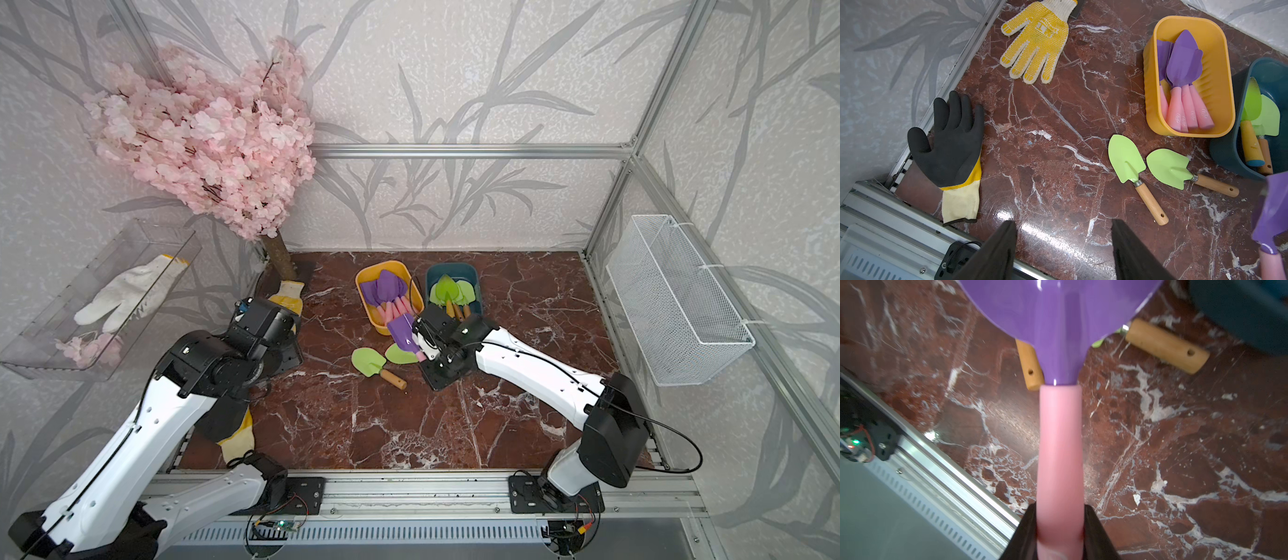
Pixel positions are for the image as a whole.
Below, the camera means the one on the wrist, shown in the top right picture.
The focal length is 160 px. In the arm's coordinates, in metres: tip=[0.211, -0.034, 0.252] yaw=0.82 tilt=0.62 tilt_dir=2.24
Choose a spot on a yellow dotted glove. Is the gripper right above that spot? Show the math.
Yellow dotted glove: pixel (1036, 41)
Going straight down, the gripper lands at: (1051, 182)
Offset right in the image ≈ -0.036 m
Offset up in the image ≈ 0.304 m
Image right, in the arm's axes = (cos(yaw), sin(yaw)) = (cos(0.82), sin(0.82)) = (0.682, 0.731)
Image up, in the arm's axes = (-sin(yaw), cos(yaw)) = (-0.731, 0.682)
Move = offset right · image right + offset up · image up = -0.036 · (0.682, 0.731) + 0.304 · (-0.731, 0.682) = (-0.247, 0.181) m
New position = tip + move = (0.211, -0.034) + (-0.247, 0.181) = (-0.036, 0.147) m
Length of the move = √((-0.247)² + 0.181²) = 0.306 m
Lined up (within 0.02 m)? 0.306 ≥ 0.02, so no
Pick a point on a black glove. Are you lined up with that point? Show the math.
Black glove: pixel (952, 141)
Going straight down, the gripper lands at: (1051, 182)
Offset right in the image ≈ -0.193 m
Offset up in the image ≈ 0.079 m
Image right, in the arm's axes = (cos(yaw), sin(yaw)) = (cos(0.82), sin(0.82)) = (0.682, 0.731)
Image up, in the arm's axes = (-sin(yaw), cos(yaw)) = (-0.731, 0.682)
Move = offset right · image right + offset up · image up = -0.193 · (0.682, 0.731) + 0.079 · (-0.731, 0.682) = (-0.189, -0.087) m
New position = tip + move = (0.211, -0.034) + (-0.189, -0.087) = (0.022, -0.121) m
Length of the move = √((-0.189)² + (-0.087)²) = 0.208 m
Lined up (within 0.02 m)? 0.208 ≥ 0.02, so no
